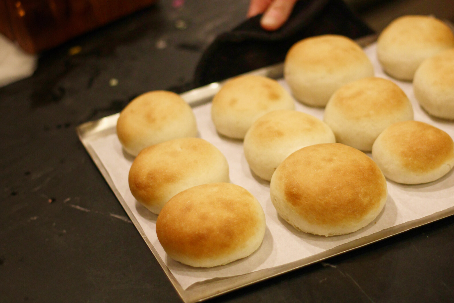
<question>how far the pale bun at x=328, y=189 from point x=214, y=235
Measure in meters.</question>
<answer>0.095</answer>
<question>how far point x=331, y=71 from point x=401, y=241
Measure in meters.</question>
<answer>0.198</answer>
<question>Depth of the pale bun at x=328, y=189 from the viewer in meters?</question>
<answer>0.444</answer>
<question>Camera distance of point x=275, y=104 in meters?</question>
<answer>0.558</answer>
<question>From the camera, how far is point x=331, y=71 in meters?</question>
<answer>0.574</answer>
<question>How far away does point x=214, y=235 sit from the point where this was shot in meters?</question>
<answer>0.432</answer>
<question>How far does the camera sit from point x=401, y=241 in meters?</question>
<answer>0.450</answer>
